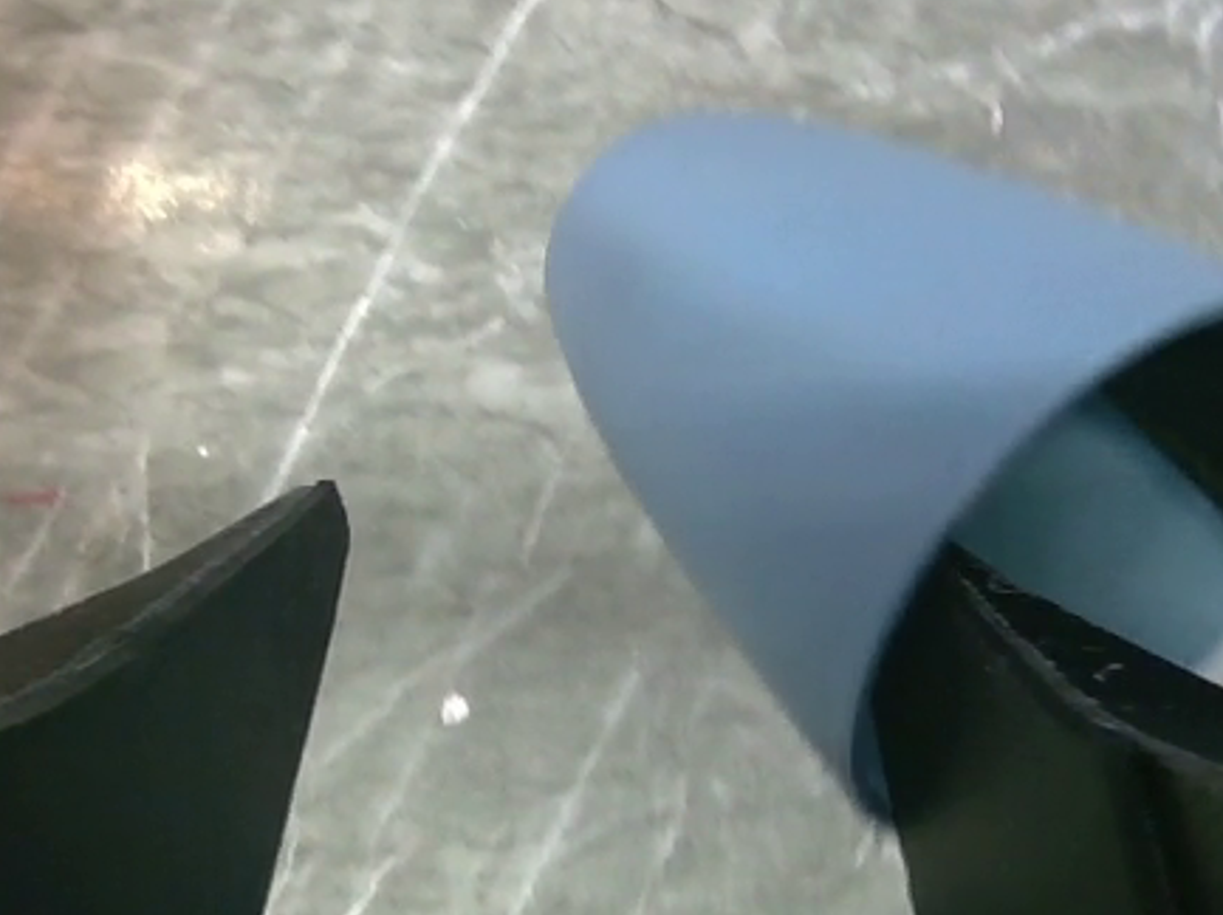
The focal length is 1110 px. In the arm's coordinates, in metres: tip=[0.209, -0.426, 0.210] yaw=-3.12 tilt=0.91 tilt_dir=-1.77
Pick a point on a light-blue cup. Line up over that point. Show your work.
Light-blue cup: pixel (845, 343)
Where the gripper would land: (452, 444)
Error right in the image ≈ 0.021 m
Error up in the image ≈ 0.024 m
Image right, in the arm's axes = (cos(yaw), sin(yaw)) = (cos(-3.12), sin(-3.12)) = (-1.000, -0.022)
Image up, in the arm's axes = (-sin(yaw), cos(yaw)) = (0.022, -1.000)
Move = error right * image right + error up * image up = 0.021 * (-1.000, -0.022) + 0.024 * (0.022, -1.000) = (-0.020, -0.024) m
Target = tip + move = (0.209, -0.426) + (-0.020, -0.024) = (0.189, -0.450) m
Length of the move = sqrt((-0.020)^2 + (-0.024)^2) = 0.031 m
Lined up to begin with (within 0.02 m)? 0.031 >= 0.02, so no
